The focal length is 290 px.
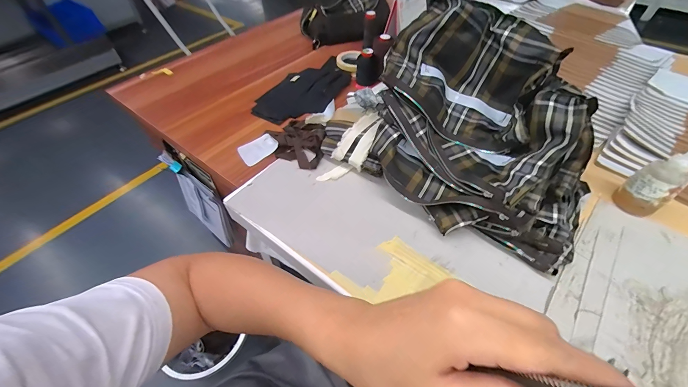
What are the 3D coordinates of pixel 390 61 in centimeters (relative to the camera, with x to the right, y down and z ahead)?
(8.1, -23.3, 51.2)

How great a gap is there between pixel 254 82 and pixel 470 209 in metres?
0.676

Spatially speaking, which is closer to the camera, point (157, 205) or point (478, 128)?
point (478, 128)

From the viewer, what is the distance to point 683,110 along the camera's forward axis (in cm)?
71.4

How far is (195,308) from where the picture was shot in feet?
0.886

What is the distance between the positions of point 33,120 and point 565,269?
280.4 cm

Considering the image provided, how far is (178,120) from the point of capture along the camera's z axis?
2.330 ft

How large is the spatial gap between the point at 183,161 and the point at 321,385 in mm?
630

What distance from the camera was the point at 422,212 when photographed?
0.523 meters

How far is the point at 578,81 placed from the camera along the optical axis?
2.651 feet

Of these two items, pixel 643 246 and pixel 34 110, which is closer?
pixel 643 246

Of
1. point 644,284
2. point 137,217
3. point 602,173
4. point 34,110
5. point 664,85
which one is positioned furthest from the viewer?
point 34,110

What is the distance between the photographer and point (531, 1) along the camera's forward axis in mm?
1149

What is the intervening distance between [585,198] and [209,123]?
2.698ft

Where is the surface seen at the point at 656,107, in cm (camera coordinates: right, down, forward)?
(76.4, -21.1, 71.2)

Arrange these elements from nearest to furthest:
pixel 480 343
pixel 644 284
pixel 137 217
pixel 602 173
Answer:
pixel 480 343 → pixel 644 284 → pixel 602 173 → pixel 137 217

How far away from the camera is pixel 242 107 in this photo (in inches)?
29.75

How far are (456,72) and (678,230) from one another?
1.561 ft

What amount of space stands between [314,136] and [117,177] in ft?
7.357

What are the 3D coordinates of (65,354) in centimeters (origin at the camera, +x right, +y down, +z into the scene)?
(-17.5, 10.1, 18.3)

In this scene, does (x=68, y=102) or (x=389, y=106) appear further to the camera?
(x=68, y=102)

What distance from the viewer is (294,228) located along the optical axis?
530 mm

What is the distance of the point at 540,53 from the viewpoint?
19.23 inches
